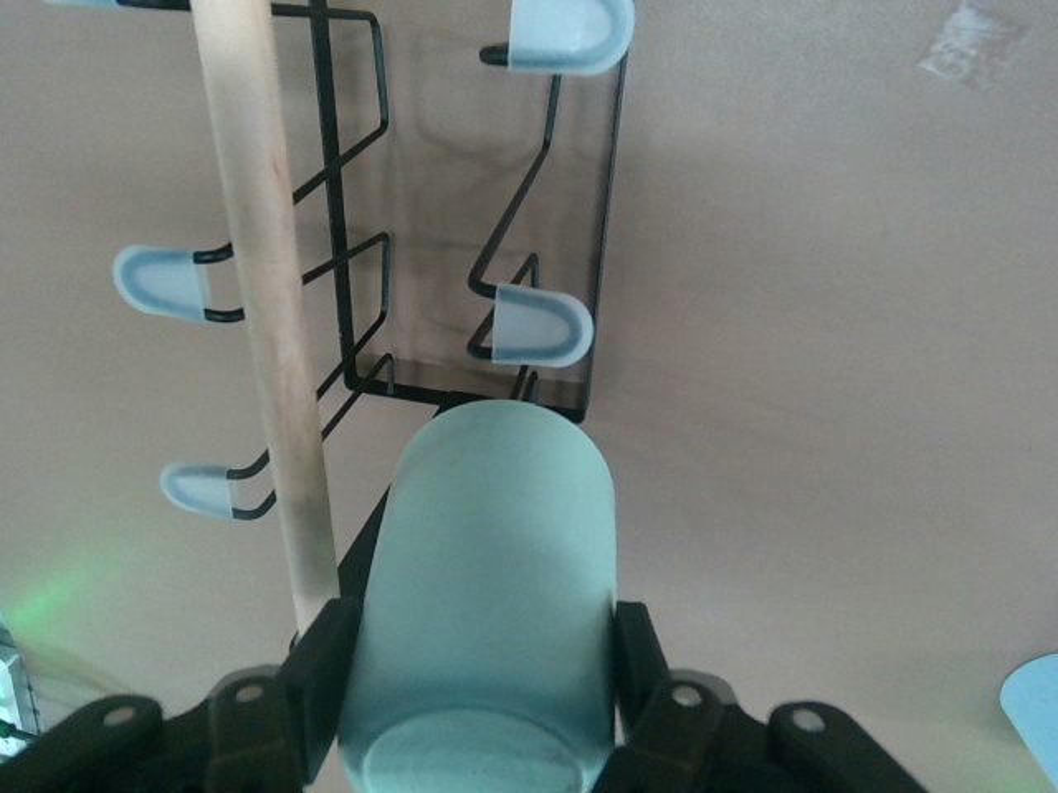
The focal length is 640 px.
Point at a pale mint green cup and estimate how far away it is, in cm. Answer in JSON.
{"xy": [480, 693], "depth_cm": 11.6}
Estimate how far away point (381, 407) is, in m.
0.361
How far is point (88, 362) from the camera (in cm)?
38.6
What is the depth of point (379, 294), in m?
0.328
